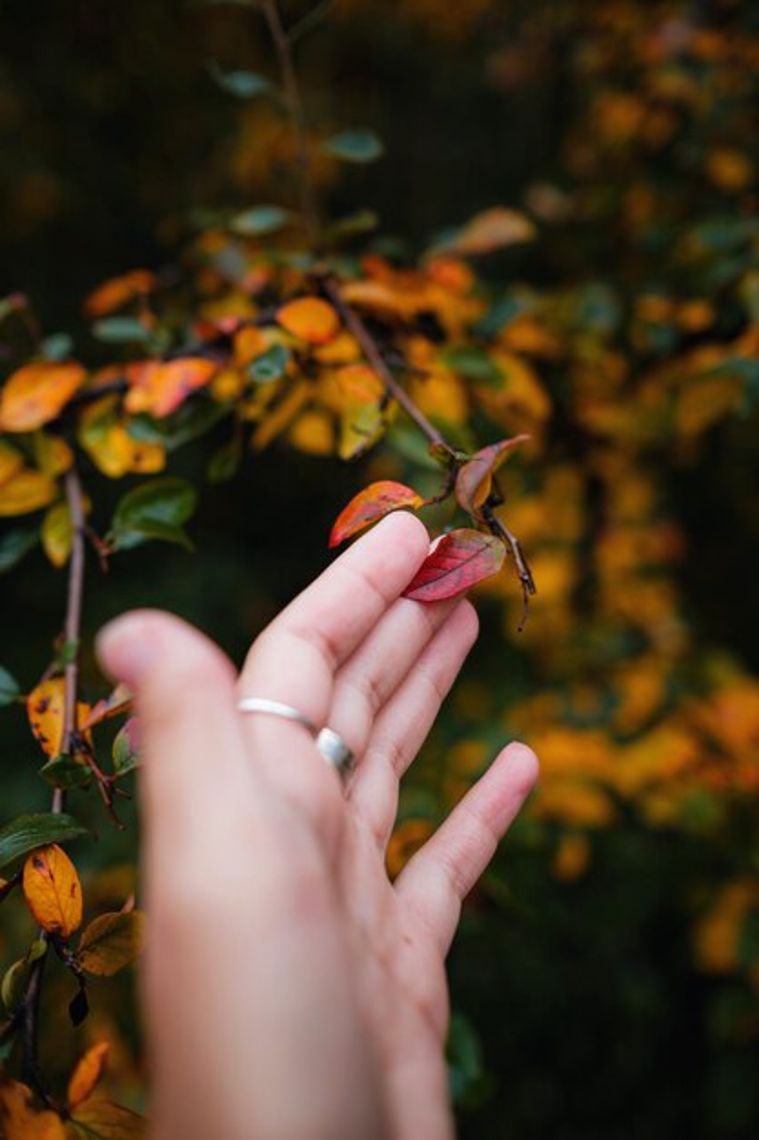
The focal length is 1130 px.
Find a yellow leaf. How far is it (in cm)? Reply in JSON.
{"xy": [53, 891], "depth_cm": 35.3}
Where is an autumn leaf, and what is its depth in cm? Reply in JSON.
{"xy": [455, 565], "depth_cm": 38.8}
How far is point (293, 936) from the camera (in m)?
0.31
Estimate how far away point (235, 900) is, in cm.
31.2
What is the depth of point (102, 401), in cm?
49.1
